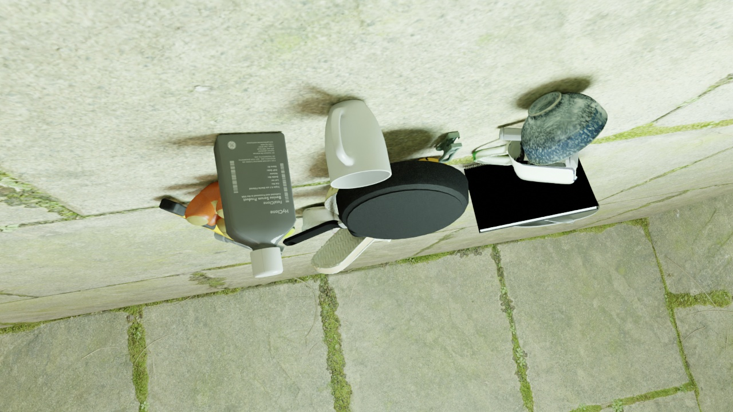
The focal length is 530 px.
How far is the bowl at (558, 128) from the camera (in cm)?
69.4
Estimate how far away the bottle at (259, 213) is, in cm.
64.6
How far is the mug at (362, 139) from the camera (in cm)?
59.3
